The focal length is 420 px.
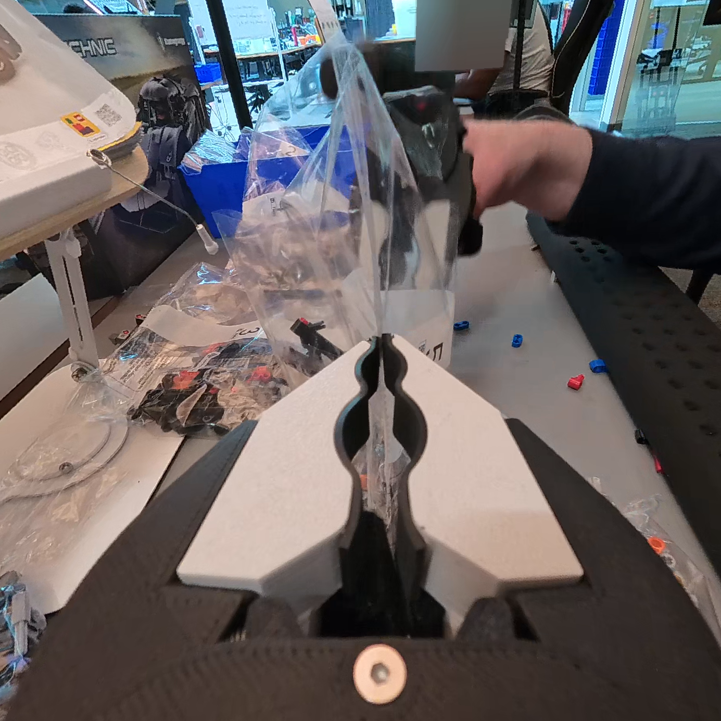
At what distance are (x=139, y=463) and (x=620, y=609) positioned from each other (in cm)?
31.6

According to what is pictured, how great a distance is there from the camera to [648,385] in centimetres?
27.9

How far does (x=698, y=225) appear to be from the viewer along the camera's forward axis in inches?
14.13

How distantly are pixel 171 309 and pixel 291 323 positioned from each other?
27.7cm

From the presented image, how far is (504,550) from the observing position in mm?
64

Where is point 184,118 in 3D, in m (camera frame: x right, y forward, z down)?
(-0.269, 0.683, -0.367)

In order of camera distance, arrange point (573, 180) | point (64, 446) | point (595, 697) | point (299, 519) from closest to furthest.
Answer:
point (595, 697)
point (299, 519)
point (64, 446)
point (573, 180)

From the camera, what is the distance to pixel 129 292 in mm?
540

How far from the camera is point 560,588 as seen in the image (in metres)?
0.059

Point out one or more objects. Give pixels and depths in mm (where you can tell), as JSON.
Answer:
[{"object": "clear plastic bag", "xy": [343, 186]}, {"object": "grey table", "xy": [525, 413]}, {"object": "booklet stand", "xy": [73, 290], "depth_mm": 320}]

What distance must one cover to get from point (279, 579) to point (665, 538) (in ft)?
0.780

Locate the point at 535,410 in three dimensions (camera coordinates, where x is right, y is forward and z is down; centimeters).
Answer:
(13.0, 30.0, 3.8)

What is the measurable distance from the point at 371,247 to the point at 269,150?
10.3 cm

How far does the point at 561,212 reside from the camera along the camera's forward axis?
0.375 m

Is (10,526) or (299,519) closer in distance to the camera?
(299,519)

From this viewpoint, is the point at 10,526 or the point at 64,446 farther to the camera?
the point at 64,446

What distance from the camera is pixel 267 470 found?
82 millimetres

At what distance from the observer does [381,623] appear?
0.642ft
